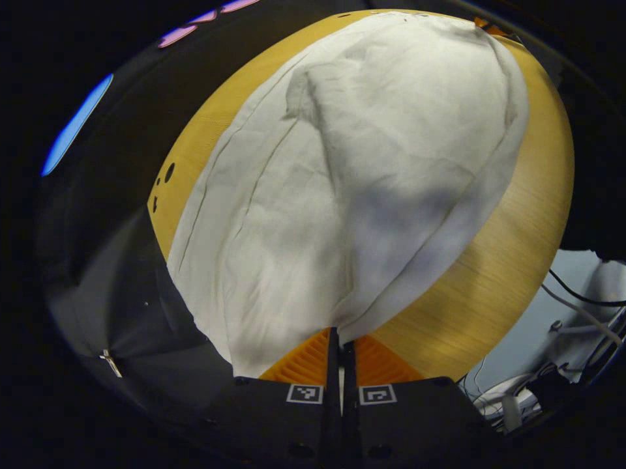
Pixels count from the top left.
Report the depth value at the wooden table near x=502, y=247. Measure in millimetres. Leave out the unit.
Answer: 98
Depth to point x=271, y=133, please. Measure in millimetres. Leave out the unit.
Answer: 196
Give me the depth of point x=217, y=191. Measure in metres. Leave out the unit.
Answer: 0.236
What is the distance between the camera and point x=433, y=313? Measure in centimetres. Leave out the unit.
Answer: 11.6
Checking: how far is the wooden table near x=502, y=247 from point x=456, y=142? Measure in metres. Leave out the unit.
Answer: 0.092
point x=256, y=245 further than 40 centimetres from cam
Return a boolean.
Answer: False
